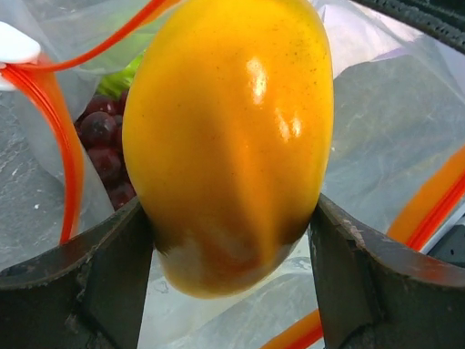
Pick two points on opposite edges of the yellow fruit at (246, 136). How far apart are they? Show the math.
Actual size: about 6.2 cm
Edge pixels: (123, 136), (330, 136)
Size in pixels = 330 - 123 = 207 px
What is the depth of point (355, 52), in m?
0.404
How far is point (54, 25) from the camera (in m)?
0.273
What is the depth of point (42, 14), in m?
0.271
